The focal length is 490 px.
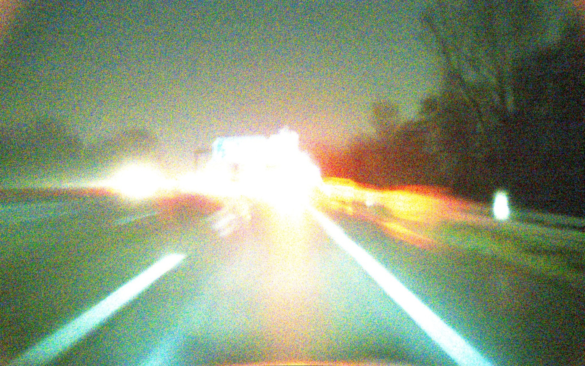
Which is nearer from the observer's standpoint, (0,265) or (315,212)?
(0,265)

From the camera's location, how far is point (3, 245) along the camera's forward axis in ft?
37.3

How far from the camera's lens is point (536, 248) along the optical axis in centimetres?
1011

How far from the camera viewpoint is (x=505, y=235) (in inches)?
450

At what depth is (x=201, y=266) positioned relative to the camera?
8914 mm

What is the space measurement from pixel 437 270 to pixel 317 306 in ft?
10.7

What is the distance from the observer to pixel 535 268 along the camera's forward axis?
356 inches

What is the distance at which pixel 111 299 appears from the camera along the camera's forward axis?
6.25 meters

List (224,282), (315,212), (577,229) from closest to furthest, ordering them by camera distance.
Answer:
(224,282) → (577,229) → (315,212)

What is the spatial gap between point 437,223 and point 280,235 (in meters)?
5.62

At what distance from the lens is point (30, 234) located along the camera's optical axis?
1357cm

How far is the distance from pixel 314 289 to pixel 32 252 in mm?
6368

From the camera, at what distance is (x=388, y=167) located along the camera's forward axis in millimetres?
36773

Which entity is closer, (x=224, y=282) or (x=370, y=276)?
(x=224, y=282)

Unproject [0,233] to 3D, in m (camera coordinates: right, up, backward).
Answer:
(-7.92, -1.36, -13.12)

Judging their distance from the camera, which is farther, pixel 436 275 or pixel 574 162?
pixel 574 162

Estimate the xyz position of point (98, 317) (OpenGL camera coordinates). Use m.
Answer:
(-2.22, -1.46, -5.51)

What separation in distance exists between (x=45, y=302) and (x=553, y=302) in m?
6.53

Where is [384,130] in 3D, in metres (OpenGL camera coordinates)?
(6.80, 3.65, -38.21)

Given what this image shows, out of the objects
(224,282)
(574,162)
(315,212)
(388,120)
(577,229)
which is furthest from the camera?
(574,162)

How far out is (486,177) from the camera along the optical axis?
65.3 metres

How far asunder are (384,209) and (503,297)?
18.6 meters

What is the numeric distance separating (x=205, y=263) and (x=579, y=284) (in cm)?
630
